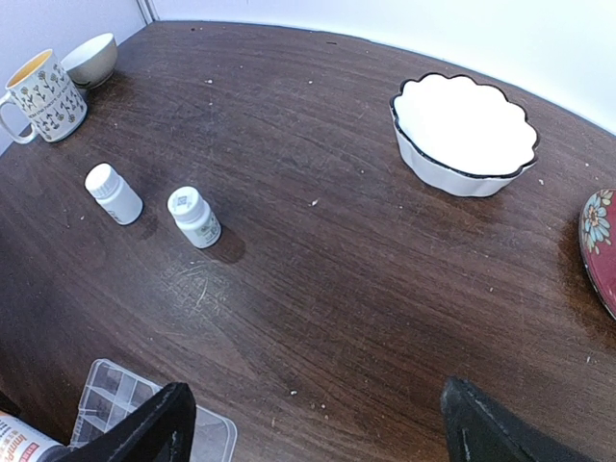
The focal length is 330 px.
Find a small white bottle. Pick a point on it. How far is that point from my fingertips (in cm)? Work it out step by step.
Where the fingertips would meet: at (318, 403), depth ≈ 9.2 cm
Small white bottle: at (195, 218), depth ≈ 23.1 cm
Ahead = object depth - fingertip depth = 23.1 - 9.2 = 13.9 cm
Right of the fingertips ≈ -8.8 cm
Down from the fingertips ≈ -6.2 cm
Straight-line distance = √(ahead² + right² + down²) = √(13.9² + (-8.8)² + (-6.2)²) = 17.6 cm
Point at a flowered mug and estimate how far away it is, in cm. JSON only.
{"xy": [50, 86], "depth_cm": 31.3}
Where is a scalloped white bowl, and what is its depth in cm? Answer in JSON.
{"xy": [467, 140], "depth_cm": 28.6}
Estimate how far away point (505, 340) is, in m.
0.199
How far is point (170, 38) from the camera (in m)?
0.500
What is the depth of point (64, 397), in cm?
19.7
